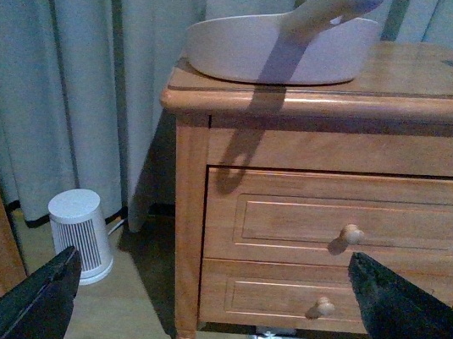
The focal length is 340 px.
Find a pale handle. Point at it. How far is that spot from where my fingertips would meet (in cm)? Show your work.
Where the fingertips would meet: pixel (214, 261), depth: about 10.2 cm
Pale handle: pixel (352, 236), depth: about 42.3 cm
Ahead = object depth - fingertip depth = 42.3 - 10.2 = 32.1 cm
Right of the fingertips: about 20.3 cm
Down from the fingertips: about 3.6 cm
Total distance = sqrt(ahead^2 + right^2 + down^2) = sqrt(32.1^2 + 20.3^2 + 3.6^2) = 38.2 cm
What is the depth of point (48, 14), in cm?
70.3
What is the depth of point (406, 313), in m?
0.079
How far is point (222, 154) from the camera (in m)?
0.381
